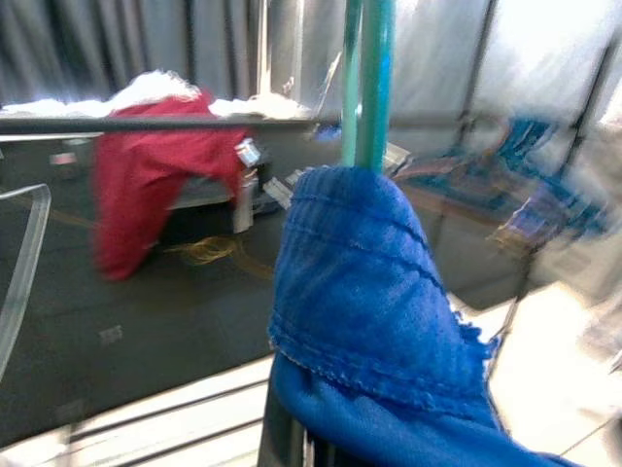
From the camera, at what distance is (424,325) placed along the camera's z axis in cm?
7.3

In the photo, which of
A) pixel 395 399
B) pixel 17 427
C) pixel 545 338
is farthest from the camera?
pixel 545 338

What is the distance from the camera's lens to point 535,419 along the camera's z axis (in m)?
1.038

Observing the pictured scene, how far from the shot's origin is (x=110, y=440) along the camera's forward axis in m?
0.919

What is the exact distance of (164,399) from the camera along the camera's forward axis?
1.015 metres

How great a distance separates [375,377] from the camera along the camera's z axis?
0.233 feet

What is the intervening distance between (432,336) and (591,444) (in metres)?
1.252

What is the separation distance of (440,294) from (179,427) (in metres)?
1.051

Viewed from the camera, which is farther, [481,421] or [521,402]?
[521,402]

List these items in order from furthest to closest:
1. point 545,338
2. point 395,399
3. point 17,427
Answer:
point 545,338 > point 17,427 > point 395,399

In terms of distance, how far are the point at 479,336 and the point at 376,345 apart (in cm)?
2.7

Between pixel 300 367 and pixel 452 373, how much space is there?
0.028m

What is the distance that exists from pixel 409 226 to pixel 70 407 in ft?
3.867

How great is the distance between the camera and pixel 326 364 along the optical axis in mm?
74

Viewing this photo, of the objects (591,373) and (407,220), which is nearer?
(407,220)

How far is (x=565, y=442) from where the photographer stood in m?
0.990

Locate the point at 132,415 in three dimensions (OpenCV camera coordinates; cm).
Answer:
(-44.9, 45.9, 97.1)

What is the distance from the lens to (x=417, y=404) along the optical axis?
0.231 feet

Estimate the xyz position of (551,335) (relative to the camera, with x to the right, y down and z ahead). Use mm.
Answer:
(791, 349, 1309)

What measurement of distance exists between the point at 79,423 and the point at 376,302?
1.137 m

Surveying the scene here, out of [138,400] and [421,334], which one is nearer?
[421,334]

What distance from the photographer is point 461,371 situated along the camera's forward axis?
7.4 centimetres

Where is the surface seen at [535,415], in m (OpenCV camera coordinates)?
(0.589, 0.495, 1.046)
